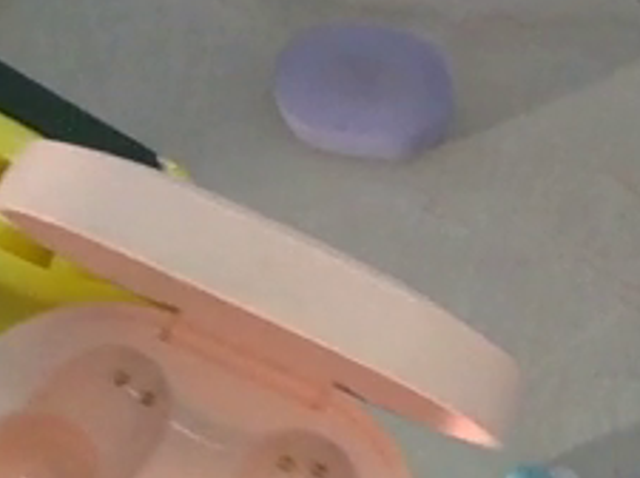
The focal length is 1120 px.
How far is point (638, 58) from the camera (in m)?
0.405
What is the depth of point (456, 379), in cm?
10.7
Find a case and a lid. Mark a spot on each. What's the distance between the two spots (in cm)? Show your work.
Case: at (123, 442), depth ≈ 12.8 cm
Lid: at (251, 283), depth ≈ 10.4 cm
Gap across the image ≈ 2.9 cm
Depth gap = 12.8 - 10.4 = 2.4 cm
Straight-line distance = sqrt(gap across the image^2 + depth gap^2) = sqrt(2.9^2 + 2.4^2) = 3.8 cm
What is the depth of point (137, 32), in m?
0.402
